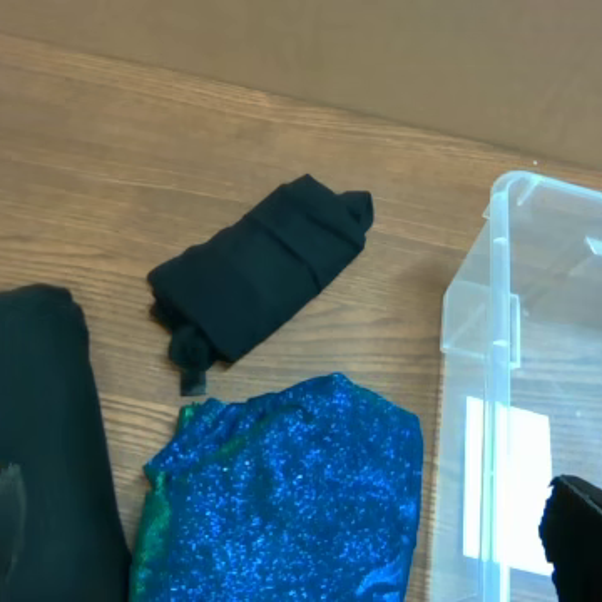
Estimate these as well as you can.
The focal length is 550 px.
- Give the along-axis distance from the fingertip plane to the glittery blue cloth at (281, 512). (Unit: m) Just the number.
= 0.163
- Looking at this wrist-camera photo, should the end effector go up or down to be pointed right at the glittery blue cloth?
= down
